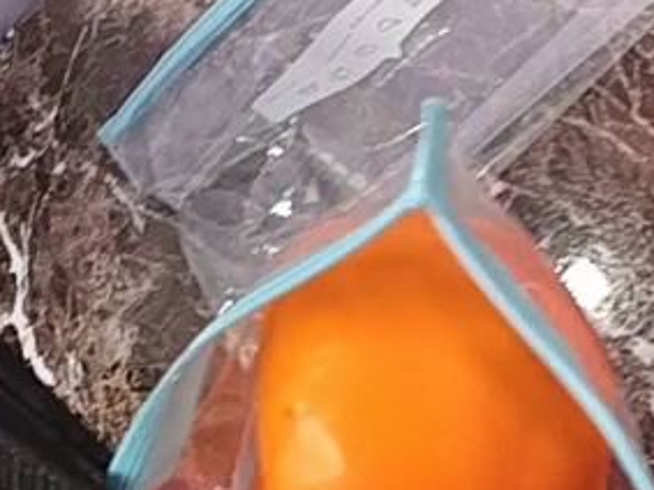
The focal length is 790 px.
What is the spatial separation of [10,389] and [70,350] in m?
0.24

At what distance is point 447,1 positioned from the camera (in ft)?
0.97

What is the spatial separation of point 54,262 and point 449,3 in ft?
0.70

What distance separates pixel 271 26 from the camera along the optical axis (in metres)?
0.34

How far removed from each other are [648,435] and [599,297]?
0.04 meters

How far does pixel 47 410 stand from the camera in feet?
0.34

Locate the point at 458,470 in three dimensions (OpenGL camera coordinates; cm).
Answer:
(1.8, -3.0, -10.2)

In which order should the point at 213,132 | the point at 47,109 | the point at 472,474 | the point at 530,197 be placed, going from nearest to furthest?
the point at 472,474
the point at 530,197
the point at 213,132
the point at 47,109

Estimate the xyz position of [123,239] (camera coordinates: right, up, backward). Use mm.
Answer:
(-90, 3, -342)

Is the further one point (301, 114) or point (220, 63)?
point (220, 63)

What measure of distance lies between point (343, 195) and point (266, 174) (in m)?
0.04

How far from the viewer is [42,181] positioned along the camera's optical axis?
1.295ft

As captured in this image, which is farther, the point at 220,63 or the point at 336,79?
the point at 220,63

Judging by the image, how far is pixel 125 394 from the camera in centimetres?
30.6

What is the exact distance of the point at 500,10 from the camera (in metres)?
0.28

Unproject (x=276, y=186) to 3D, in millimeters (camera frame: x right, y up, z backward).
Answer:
(-19, 22, -297)

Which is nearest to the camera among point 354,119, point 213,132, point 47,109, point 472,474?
point 472,474

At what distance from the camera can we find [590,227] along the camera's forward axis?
234 millimetres

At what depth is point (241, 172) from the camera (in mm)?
307

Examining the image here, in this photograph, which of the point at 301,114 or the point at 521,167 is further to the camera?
the point at 301,114

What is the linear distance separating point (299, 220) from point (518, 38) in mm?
103

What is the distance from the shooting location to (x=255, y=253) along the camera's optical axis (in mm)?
288

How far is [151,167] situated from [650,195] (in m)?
0.20
